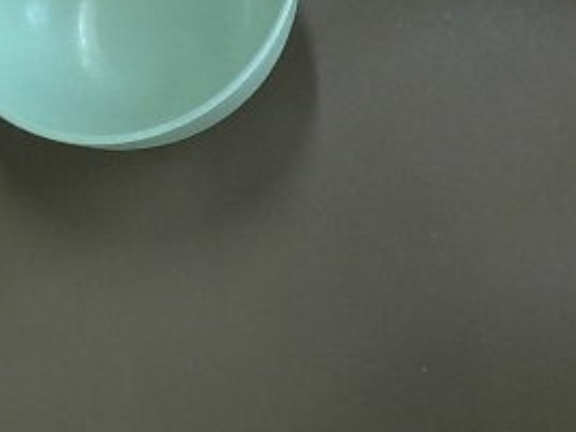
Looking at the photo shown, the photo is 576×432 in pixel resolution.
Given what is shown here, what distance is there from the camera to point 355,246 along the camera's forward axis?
38.5 cm

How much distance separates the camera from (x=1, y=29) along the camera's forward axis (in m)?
0.394

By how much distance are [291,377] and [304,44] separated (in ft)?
0.436

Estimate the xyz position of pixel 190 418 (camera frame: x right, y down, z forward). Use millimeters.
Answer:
(-38, 78, 384)

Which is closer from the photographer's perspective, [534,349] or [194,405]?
[534,349]

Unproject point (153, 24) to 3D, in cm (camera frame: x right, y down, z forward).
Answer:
(-5.3, -7.6, 41.4)

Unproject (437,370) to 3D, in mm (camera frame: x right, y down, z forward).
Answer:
(56, 58, 368)

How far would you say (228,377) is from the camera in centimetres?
38.4

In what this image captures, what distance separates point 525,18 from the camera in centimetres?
38.9

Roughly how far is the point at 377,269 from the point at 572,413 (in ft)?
0.301

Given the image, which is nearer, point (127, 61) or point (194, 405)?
point (194, 405)

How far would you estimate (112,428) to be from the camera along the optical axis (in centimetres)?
39.0

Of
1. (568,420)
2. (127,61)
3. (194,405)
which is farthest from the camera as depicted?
(127,61)

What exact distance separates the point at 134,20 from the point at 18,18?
0.044 meters

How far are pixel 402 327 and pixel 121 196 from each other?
0.410ft

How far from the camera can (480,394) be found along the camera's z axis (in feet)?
1.190

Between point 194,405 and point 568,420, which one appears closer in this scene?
point 568,420

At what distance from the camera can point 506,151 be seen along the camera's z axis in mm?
380

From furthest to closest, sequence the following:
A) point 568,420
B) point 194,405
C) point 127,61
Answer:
point 127,61 > point 194,405 > point 568,420

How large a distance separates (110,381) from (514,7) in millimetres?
216

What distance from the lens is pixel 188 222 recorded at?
40.1 cm

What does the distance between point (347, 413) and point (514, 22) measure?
166mm

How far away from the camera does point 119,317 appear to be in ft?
1.308
